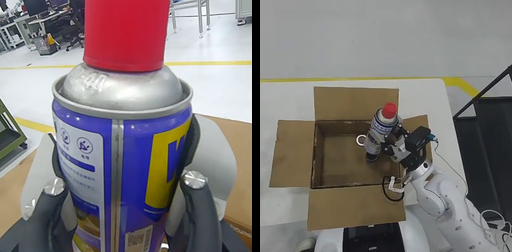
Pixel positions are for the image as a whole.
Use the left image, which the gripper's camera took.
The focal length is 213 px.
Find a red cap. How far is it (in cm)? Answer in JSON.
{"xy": [126, 28], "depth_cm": 7.3}
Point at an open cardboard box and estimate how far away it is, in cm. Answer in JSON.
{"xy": [250, 157], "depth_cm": 24.4}
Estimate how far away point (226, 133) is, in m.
0.265
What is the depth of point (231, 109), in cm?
157.8
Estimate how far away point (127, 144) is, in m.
0.078
